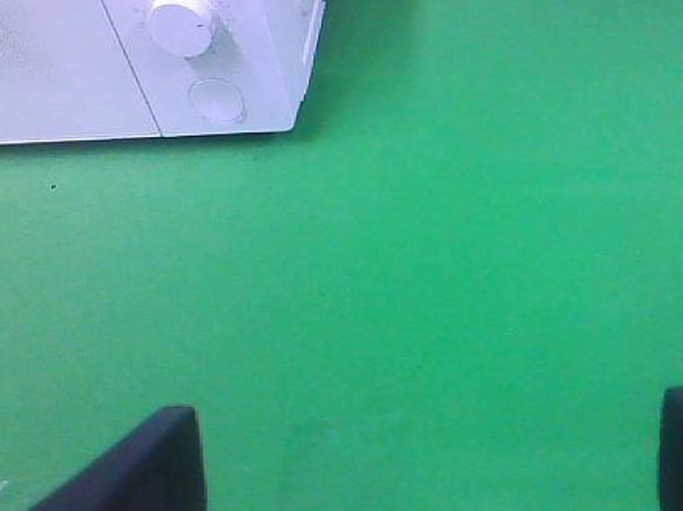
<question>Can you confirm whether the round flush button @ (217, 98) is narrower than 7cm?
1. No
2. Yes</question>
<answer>2</answer>
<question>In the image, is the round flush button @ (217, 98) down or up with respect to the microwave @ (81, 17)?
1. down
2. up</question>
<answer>1</answer>
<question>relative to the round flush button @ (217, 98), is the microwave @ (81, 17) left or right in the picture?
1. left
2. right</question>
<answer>1</answer>
